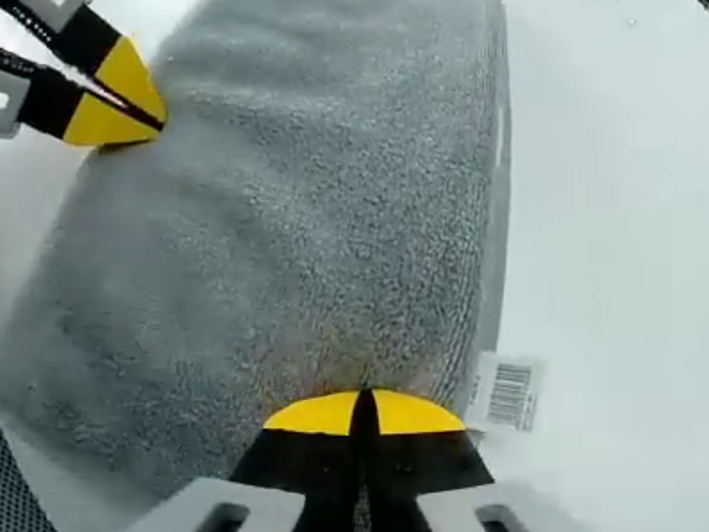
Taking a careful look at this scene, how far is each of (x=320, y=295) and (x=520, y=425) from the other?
93 millimetres

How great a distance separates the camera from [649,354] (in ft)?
0.469

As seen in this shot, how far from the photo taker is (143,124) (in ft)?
0.443

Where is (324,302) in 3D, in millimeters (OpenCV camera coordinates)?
(-10, 13, 130)

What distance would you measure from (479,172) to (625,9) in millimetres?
369

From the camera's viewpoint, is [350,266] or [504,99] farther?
[504,99]

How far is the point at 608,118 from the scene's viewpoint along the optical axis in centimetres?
19.0

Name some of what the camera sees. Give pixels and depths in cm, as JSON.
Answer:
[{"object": "towel", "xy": [297, 200], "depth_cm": 14.0}, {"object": "table", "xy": [618, 165], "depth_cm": 17.8}, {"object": "small white tag", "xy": [506, 391], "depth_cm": 13.3}]

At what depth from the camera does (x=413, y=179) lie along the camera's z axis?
147 millimetres

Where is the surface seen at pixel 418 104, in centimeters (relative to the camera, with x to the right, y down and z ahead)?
(3.0, -7.4, 16.1)

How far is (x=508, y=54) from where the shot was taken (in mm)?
191

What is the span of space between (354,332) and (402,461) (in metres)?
0.057

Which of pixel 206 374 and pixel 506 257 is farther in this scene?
pixel 506 257

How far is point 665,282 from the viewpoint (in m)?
0.157

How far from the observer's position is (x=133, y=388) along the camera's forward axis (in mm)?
114

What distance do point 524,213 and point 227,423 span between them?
0.148 meters

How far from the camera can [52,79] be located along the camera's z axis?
9.5 cm
